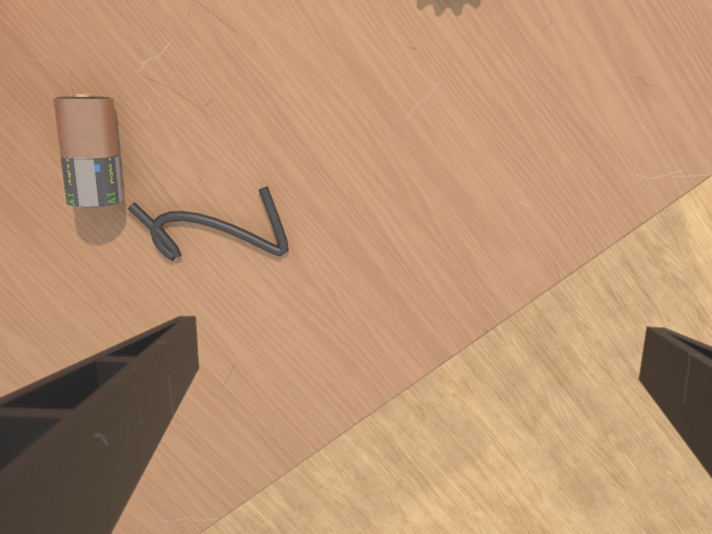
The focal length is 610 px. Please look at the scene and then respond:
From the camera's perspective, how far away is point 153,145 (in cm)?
30.6

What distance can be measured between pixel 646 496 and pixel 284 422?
1.392m

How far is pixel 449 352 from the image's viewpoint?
340mm

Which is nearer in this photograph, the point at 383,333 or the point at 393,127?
the point at 393,127

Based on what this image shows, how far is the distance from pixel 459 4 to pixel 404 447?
1.254 metres

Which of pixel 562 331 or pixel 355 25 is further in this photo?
pixel 562 331

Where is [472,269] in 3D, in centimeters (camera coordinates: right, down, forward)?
(6.2, 0.1, 32.5)

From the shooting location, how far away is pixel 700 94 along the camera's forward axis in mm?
296

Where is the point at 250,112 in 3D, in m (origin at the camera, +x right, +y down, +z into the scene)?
(-0.052, -0.076, 0.301)

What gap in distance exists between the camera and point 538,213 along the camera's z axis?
0.315 meters

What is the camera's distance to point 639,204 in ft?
1.027

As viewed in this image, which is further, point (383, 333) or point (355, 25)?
point (383, 333)

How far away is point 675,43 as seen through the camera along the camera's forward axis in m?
0.289

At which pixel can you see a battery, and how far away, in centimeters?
[88,150], 28.3 centimeters

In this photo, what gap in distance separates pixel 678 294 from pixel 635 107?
1142mm

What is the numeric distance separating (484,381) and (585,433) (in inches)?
10.83

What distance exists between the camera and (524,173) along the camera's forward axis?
0.309 metres

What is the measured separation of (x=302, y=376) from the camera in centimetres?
34.5
